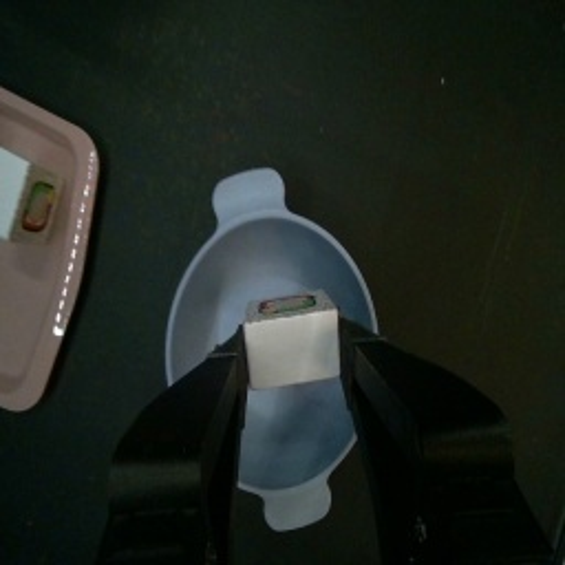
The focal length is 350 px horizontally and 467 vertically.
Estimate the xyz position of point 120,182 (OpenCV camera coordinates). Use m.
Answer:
(-0.113, -0.054, 0.239)

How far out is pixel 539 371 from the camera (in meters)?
0.245

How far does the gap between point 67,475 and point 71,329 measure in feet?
0.265

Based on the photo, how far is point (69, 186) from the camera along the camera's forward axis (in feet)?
0.778

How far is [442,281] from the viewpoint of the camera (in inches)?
9.50

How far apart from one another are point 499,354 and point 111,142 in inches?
11.59

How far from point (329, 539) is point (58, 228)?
0.252 m

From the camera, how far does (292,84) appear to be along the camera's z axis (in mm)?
236

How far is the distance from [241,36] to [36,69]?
0.465 ft

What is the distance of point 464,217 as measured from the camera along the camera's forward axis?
23.9 cm

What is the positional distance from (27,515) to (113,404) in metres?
0.089

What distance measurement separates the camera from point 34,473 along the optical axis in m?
0.249

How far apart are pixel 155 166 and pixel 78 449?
0.163m

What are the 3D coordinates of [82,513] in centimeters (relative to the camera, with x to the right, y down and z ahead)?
(-14.7, 12.6, 25.1)

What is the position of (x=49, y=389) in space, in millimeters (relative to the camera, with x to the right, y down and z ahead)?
(-168, 56, 246)

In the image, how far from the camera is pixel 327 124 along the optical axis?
0.237 metres

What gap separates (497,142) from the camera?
23.7 cm

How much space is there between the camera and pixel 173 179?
23.9 centimetres
